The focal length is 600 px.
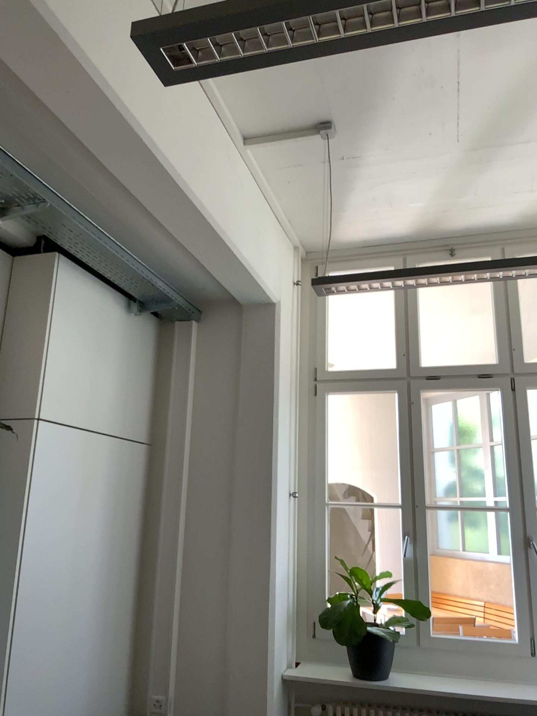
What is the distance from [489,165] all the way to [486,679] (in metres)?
2.80

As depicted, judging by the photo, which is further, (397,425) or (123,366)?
(397,425)

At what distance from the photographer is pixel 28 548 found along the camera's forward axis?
262 cm

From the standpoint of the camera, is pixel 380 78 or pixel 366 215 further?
pixel 366 215

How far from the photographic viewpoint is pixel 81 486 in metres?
3.00

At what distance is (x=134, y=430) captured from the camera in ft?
11.8

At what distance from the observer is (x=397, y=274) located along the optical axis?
2588mm

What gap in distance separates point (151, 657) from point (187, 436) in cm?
125

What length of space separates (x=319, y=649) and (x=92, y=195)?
2.92 metres

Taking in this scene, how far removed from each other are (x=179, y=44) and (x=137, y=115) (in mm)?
992

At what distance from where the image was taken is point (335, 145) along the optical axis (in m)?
3.01

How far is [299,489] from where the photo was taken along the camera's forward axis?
150 inches

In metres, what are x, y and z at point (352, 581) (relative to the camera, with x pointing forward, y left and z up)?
(3.55, -0.50, -1.37)

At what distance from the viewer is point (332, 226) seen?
390cm

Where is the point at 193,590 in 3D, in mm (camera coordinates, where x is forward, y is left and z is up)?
(3396, 422, -1359)

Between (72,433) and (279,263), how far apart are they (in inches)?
65.4

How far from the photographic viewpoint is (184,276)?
339cm

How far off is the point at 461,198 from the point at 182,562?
2.66 meters

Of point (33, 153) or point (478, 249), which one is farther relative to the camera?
point (478, 249)

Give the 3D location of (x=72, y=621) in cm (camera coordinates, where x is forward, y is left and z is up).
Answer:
(287, 93, -130)

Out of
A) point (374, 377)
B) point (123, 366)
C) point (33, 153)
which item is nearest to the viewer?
point (33, 153)

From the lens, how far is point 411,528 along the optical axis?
11.9 ft

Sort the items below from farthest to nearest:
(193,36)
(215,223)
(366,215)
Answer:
1. (366,215)
2. (215,223)
3. (193,36)
